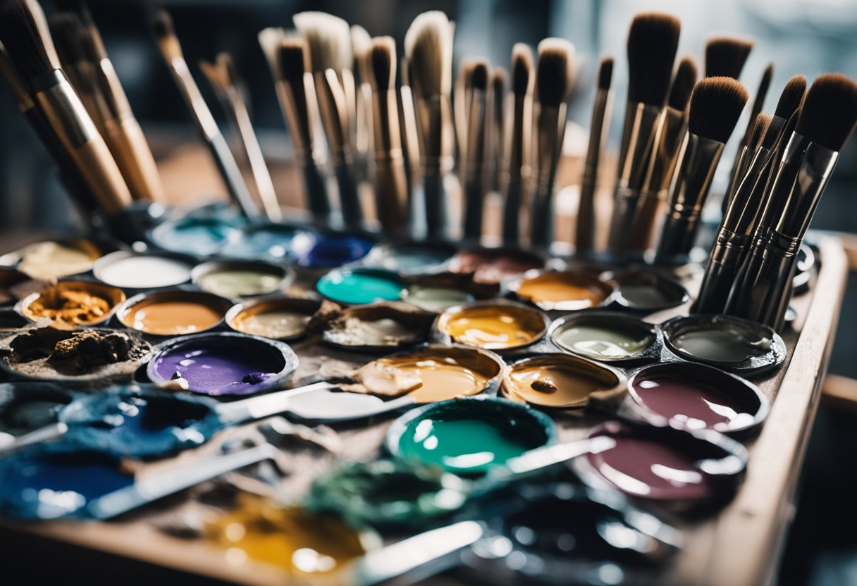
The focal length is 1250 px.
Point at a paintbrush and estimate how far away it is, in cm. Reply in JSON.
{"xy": [642, 112], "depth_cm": 50.7}
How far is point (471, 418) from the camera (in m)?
0.417
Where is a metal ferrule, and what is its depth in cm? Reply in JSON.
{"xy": [633, 165], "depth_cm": 51.7}
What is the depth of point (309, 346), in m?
0.465
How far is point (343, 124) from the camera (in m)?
0.561
